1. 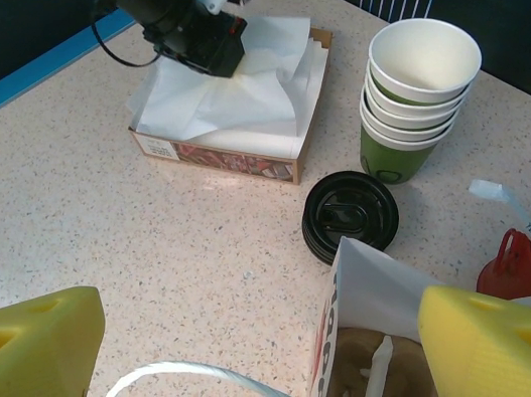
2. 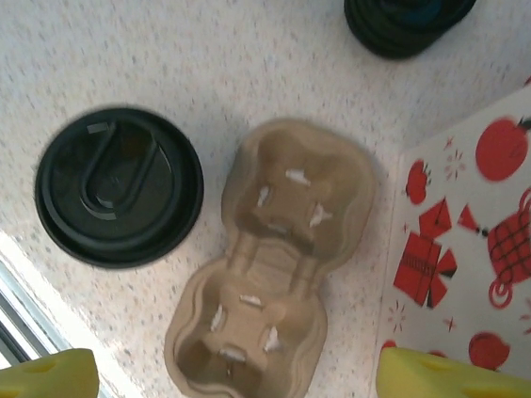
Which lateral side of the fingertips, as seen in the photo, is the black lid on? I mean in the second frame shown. Left
